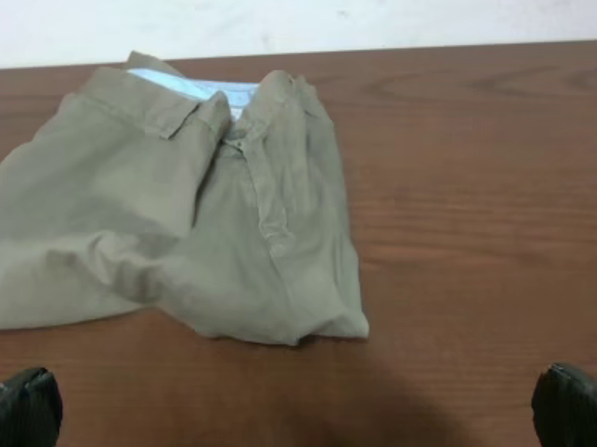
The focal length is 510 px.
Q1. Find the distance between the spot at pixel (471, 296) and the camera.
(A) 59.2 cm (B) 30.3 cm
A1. (B) 30.3 cm

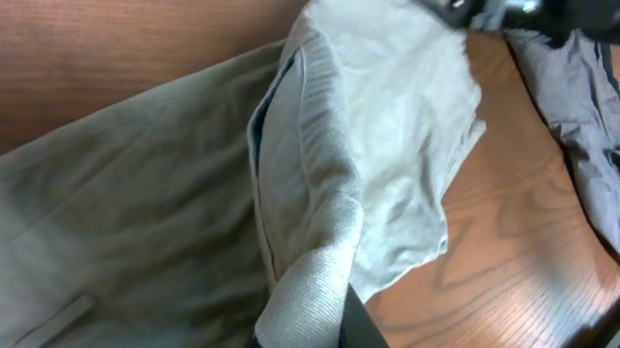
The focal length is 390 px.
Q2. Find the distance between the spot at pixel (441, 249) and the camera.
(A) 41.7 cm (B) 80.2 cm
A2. (A) 41.7 cm

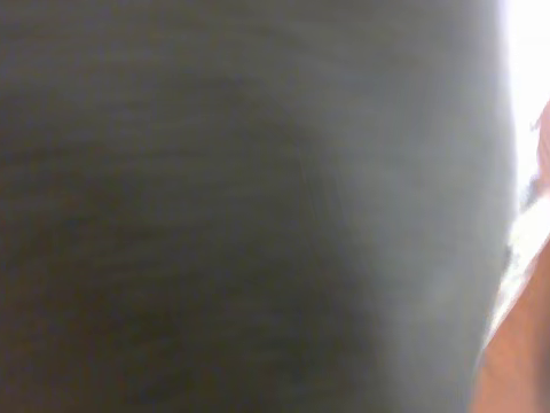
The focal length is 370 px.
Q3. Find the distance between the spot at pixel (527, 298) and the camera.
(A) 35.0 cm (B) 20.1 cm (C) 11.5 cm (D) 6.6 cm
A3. (A) 35.0 cm

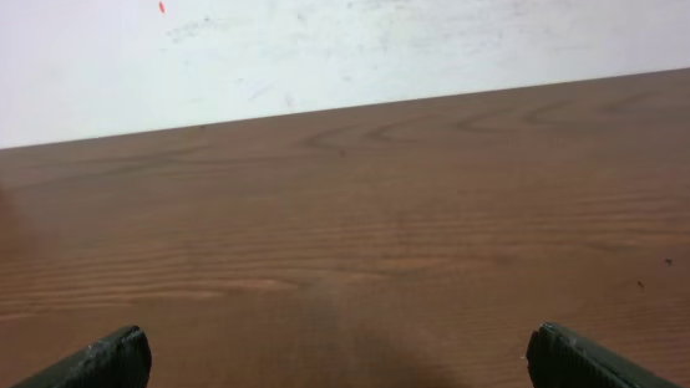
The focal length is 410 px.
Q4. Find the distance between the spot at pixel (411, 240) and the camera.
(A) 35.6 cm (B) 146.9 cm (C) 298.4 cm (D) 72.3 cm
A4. (A) 35.6 cm

